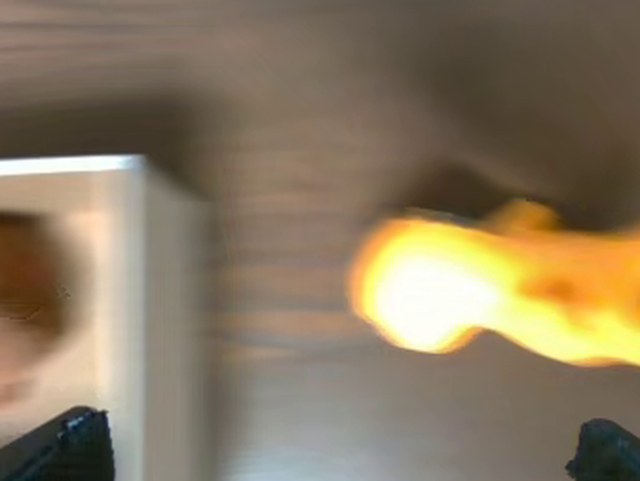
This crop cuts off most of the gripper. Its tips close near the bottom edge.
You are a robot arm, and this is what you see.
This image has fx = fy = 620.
* **the yellow toy near (547, 286) sideways correction:** Right by 9.1cm
* **remaining fingertip advance to the yellow toy near (547, 286):** 16.7cm
